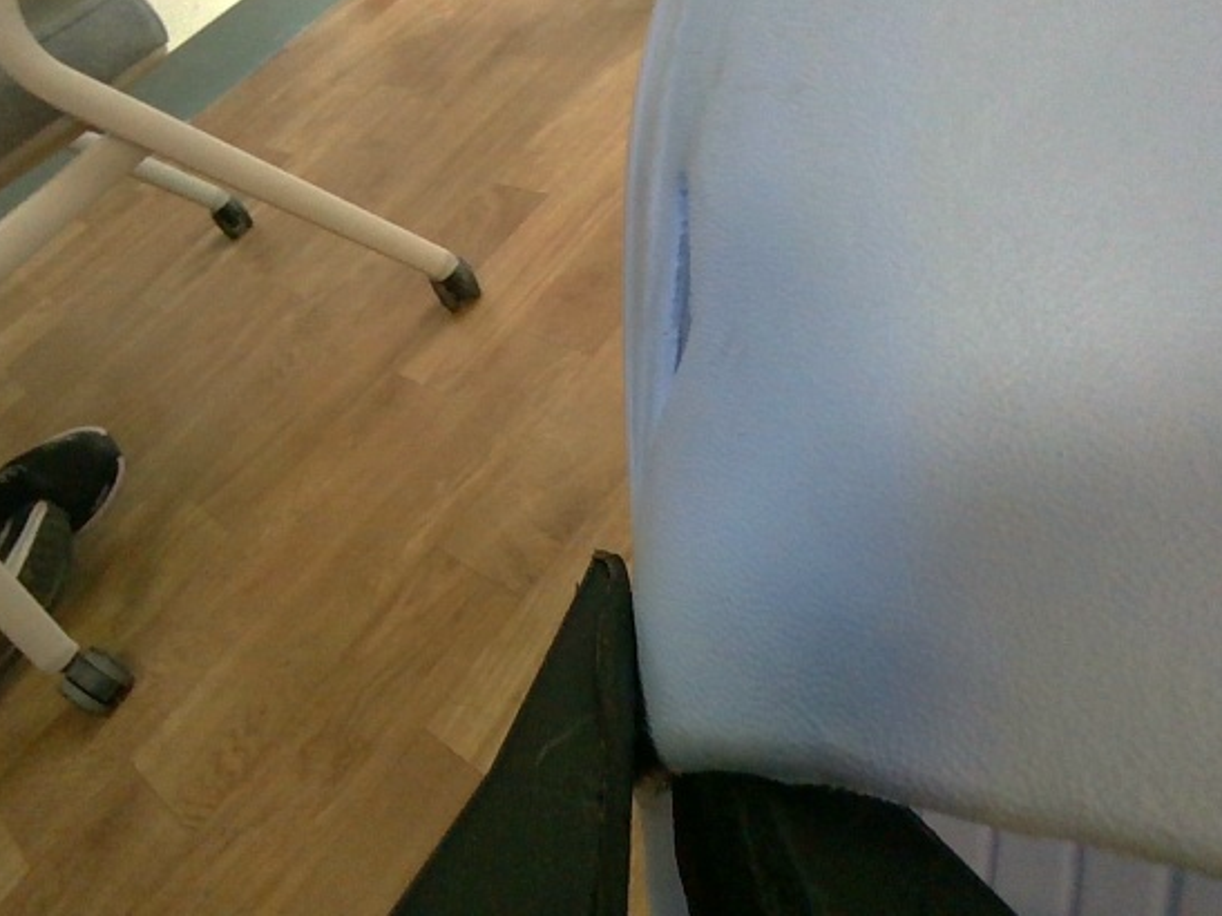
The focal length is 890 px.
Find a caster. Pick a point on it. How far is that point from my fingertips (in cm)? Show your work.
Where the fingertips would meet: pixel (639, 580), depth ~ 10.2 cm
Caster: pixel (99, 682), depth ~ 73.7 cm
Forward = object depth - fingertip depth = 73.7 - 10.2 = 63.5 cm
Right of the fingertips ~ -39.4 cm
Down from the fingertips ~ 22.0 cm
Total distance = sqrt(forward**2 + right**2 + down**2) = sqrt(63.5**2 + (-39.4)**2 + 22.0**2) = 77.9 cm
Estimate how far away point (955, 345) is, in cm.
6.5
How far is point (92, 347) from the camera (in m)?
1.162
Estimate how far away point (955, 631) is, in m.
0.062
